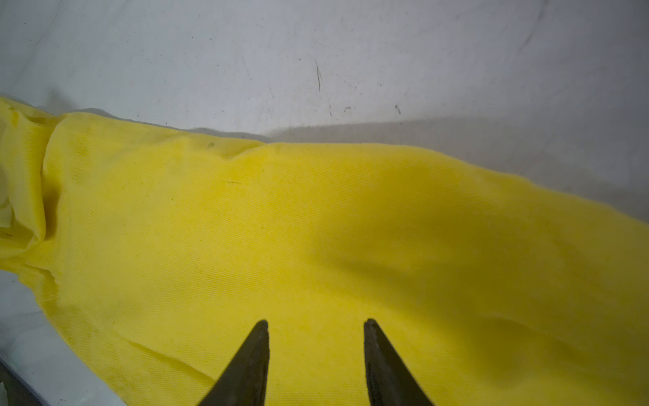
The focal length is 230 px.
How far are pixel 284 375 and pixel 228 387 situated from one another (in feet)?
0.329

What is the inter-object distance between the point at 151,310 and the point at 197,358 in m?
0.056

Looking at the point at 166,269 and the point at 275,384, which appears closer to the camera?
the point at 275,384

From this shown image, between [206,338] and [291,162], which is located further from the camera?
[206,338]

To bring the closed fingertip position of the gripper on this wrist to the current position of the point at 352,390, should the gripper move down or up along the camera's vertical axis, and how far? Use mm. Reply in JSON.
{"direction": "down", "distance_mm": 50}

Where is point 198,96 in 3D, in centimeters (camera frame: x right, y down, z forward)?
(-9.0, -7.5, 17.4)

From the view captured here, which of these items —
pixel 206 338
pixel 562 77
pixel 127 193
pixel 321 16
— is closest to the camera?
pixel 562 77

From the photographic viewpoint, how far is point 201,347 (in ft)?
0.563

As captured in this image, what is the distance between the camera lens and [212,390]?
6.1cm

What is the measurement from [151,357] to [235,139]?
18.5 cm

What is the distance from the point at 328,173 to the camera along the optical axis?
0.392 ft

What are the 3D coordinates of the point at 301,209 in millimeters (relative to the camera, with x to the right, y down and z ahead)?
(-9, 4, 130)

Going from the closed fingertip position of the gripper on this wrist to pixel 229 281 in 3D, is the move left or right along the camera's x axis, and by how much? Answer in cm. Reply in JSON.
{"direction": "left", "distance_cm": 5.8}

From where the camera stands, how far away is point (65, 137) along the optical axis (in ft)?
0.730

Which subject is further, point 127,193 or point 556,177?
point 127,193

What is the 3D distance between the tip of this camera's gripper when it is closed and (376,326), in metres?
0.026

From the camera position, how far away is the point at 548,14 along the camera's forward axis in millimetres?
98

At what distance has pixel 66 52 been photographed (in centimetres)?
24.1

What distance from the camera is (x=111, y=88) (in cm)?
21.5

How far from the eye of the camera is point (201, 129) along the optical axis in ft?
0.573

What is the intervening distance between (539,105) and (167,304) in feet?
0.855

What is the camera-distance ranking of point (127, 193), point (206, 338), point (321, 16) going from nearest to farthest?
point (321, 16), point (206, 338), point (127, 193)

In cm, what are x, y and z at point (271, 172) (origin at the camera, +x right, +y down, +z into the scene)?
(-2.6, -1.6, 13.3)

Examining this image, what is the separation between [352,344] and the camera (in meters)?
0.129

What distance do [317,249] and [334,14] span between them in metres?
0.129

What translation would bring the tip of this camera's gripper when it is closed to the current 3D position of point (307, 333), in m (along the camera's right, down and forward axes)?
(-0.004, 0.025, 0.045)
